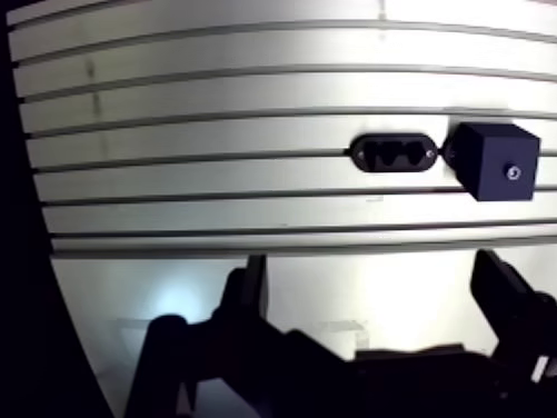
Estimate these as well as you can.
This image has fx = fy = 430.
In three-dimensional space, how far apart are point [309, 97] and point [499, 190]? Approx. 23.9 cm.
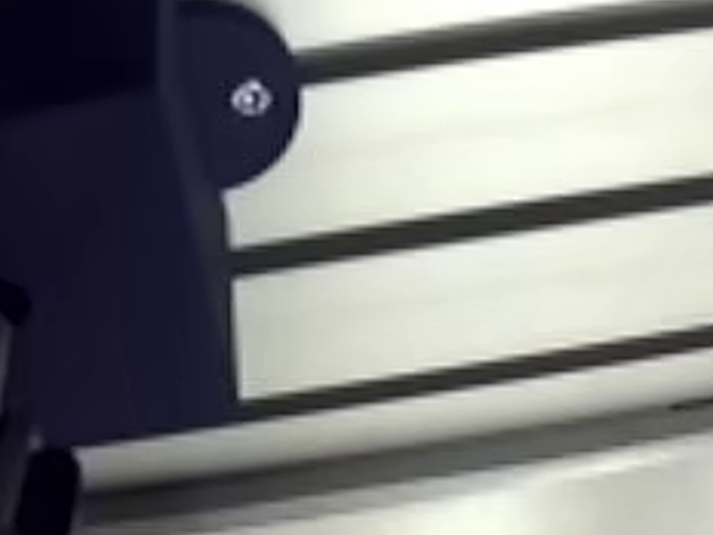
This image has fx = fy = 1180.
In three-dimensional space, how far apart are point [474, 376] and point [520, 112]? Approx. 8.5 cm.
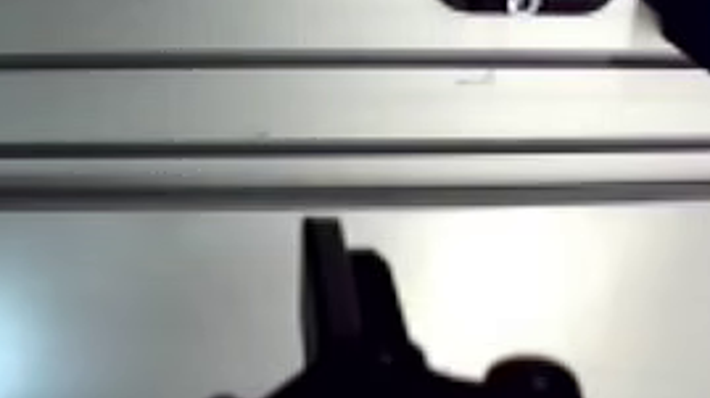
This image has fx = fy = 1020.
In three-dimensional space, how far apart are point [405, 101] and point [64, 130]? Approx. 18.1 cm.
